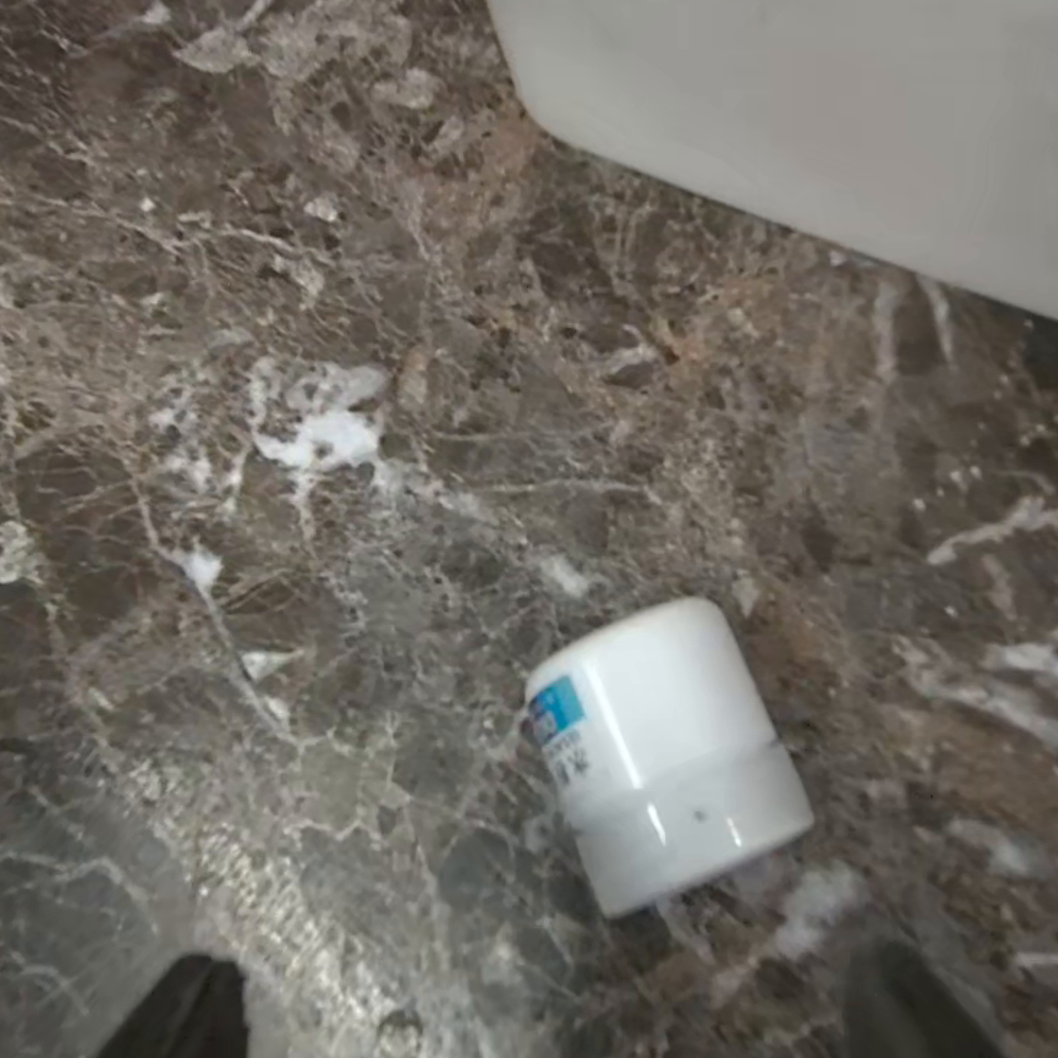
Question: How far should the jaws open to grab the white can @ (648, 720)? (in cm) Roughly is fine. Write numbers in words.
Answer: three centimetres

